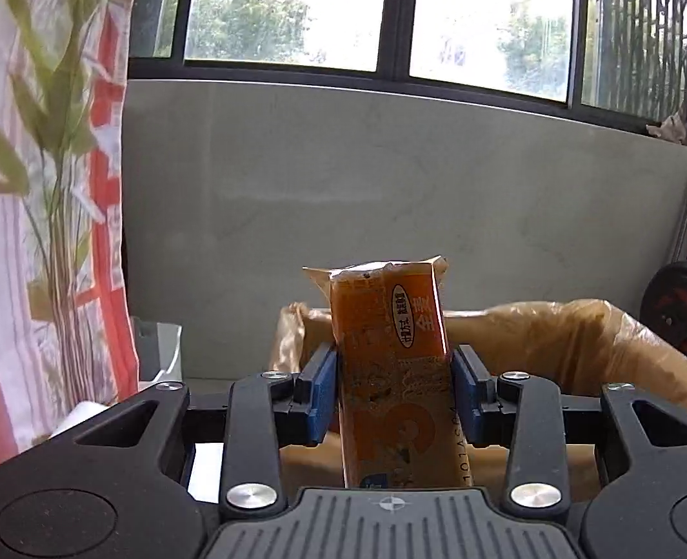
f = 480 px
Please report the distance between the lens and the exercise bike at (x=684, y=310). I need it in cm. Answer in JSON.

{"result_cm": 144.2}

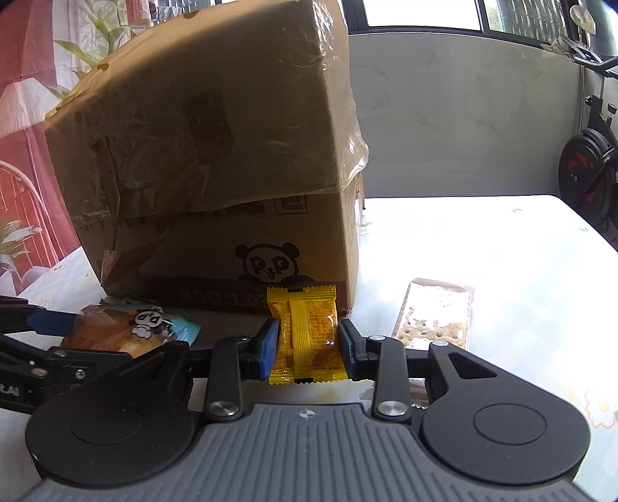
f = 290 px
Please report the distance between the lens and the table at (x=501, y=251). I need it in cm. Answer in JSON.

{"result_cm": 24.3}

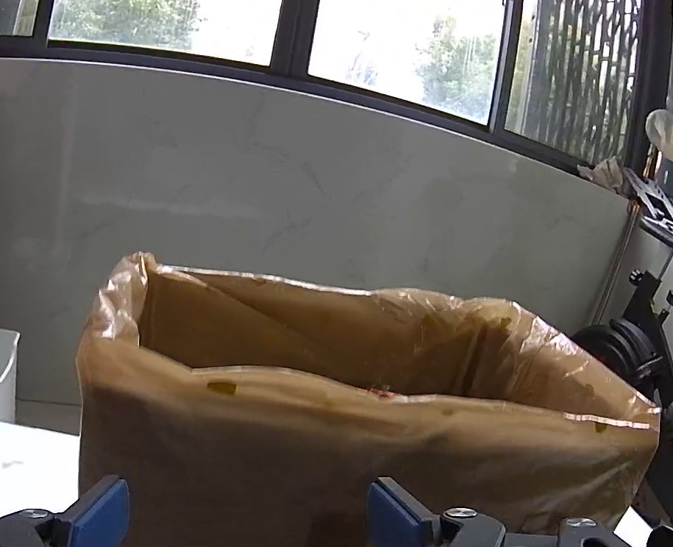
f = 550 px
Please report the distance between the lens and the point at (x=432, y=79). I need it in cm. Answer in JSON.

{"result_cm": 173.6}

